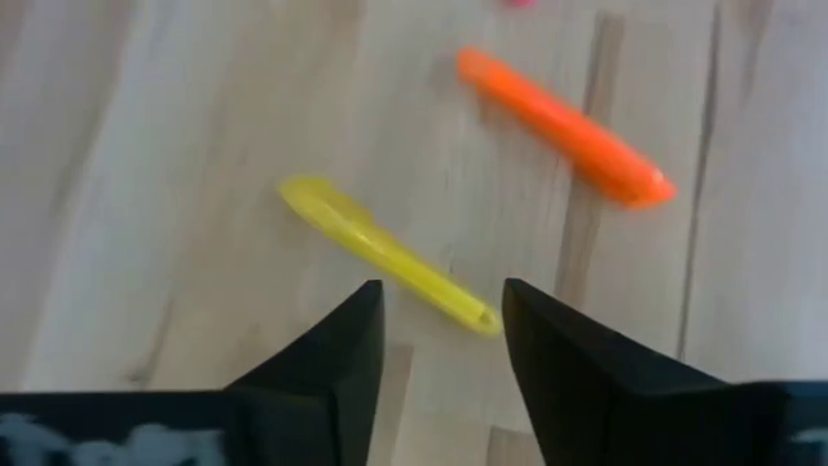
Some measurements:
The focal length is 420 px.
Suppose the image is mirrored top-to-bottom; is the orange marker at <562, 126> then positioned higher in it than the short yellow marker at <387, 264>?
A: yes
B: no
B
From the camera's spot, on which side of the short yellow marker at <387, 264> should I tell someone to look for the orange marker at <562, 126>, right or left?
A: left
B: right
B
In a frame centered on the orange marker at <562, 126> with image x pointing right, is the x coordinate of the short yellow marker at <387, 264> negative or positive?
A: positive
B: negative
B
